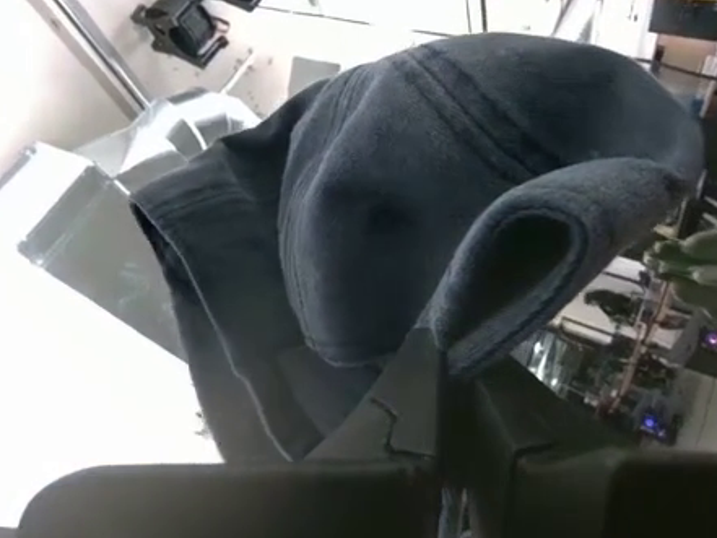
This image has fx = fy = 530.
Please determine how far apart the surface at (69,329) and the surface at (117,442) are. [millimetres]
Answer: approx. 706 millimetres
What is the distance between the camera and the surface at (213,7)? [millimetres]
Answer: approx. 2378 millimetres
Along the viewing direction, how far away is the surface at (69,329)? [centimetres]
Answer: approx. 226.3 centimetres
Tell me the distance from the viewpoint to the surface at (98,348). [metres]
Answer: approx. 2.410 metres
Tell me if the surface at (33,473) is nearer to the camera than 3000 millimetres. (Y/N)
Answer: Y
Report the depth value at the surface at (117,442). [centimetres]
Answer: approx. 263.8 centimetres
